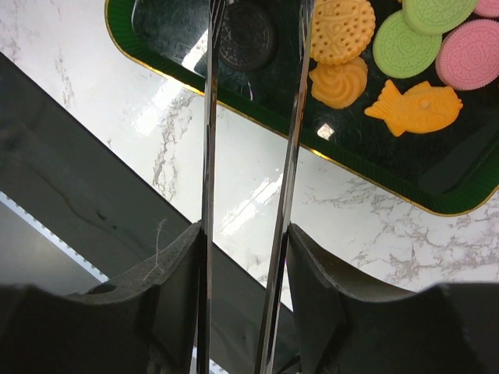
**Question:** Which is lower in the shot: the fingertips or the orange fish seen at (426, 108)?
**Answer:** the fingertips

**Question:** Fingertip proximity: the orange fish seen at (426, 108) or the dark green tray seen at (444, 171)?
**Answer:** orange fish

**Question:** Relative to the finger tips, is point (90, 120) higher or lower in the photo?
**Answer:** higher

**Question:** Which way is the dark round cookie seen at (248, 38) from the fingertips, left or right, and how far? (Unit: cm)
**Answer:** 0.3 right

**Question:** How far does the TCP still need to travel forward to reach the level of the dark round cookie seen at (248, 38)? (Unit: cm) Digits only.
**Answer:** 14.0

